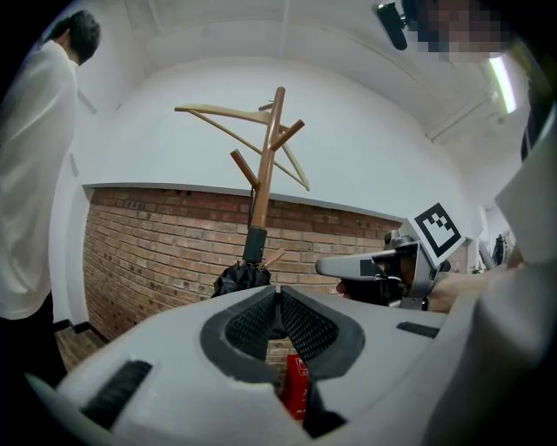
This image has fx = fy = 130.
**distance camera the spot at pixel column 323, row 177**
About 63.9 cm.

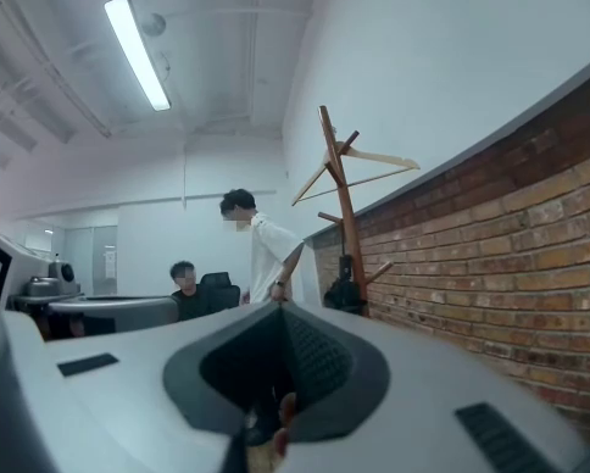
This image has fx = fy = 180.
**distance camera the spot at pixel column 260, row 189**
About 233.4 cm.

